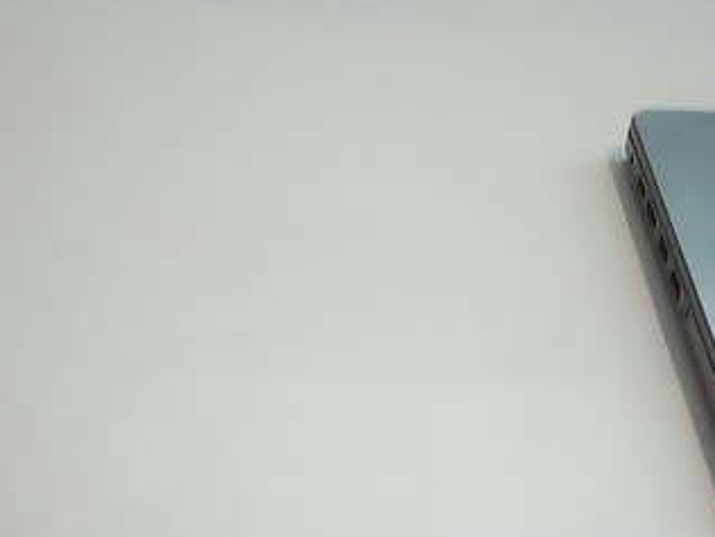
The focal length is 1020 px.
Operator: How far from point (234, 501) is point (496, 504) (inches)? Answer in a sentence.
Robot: Point (496, 504) and point (234, 501) sit about 3 in from each other.
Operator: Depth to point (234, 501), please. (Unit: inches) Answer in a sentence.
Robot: Looking through the camera, point (234, 501) is about 12 in away.
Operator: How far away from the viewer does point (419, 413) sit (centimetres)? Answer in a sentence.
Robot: The depth of point (419, 413) is 34 cm.
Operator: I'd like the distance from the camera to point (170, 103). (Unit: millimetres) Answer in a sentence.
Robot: From the viewpoint of this photo, point (170, 103) is 488 mm away.
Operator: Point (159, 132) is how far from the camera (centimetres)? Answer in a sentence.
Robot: Point (159, 132) lies at roughly 47 cm from the camera.
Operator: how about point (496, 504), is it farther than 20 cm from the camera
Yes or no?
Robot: Yes.
